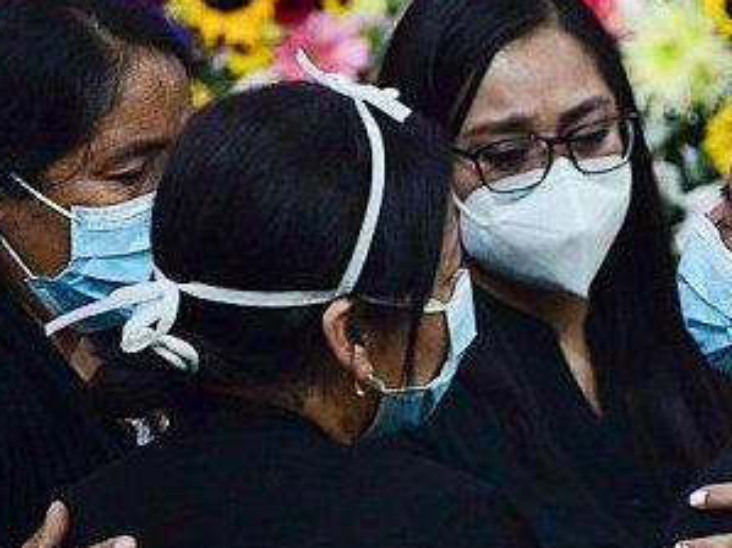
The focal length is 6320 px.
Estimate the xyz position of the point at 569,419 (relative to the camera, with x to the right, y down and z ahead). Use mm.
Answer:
(164, 118, 5100)

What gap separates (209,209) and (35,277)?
29.7 inches

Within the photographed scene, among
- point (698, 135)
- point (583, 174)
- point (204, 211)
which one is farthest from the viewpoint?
point (698, 135)

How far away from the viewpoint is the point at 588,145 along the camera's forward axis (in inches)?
205

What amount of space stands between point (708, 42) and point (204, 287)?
243 centimetres

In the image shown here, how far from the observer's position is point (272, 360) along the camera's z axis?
367cm

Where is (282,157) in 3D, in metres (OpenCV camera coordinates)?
(-0.05, -0.07, 3.68)

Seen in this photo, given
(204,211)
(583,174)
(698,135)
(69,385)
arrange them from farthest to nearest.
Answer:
(698,135), (583,174), (69,385), (204,211)

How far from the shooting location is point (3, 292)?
14.2ft

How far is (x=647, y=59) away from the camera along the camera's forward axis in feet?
19.8

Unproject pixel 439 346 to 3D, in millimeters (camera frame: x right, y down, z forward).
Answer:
(45, 44, 3868)

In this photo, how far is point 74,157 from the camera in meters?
4.40

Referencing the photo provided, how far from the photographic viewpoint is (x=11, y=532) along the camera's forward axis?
13.7 feet

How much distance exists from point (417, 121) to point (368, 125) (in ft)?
0.42

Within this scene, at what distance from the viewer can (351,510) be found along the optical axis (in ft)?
11.7

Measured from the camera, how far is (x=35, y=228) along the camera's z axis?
4.40 meters

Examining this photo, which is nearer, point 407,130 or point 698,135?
point 407,130

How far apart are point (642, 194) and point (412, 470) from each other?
1.70 meters

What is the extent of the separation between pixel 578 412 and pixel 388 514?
155 centimetres

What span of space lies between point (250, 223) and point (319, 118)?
96 mm

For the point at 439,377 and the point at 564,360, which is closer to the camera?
the point at 439,377

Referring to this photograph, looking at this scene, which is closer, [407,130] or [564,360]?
[407,130]

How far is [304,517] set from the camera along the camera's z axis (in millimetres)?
3567
